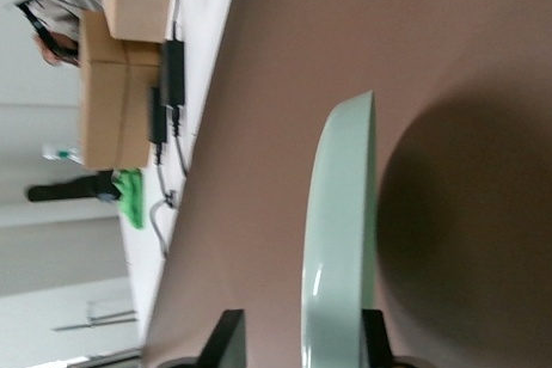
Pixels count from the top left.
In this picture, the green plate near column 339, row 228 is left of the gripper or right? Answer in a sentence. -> In this image, the green plate near column 339, row 228 sits on the gripper's right.
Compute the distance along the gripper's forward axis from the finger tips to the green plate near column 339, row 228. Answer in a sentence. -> The forward offset of the green plate near column 339, row 228 from the gripper's fingertips along the gripper's axis is 0.5 in.
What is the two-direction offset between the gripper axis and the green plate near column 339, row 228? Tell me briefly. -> It's 0.6 in to the right and 1.4 in up.
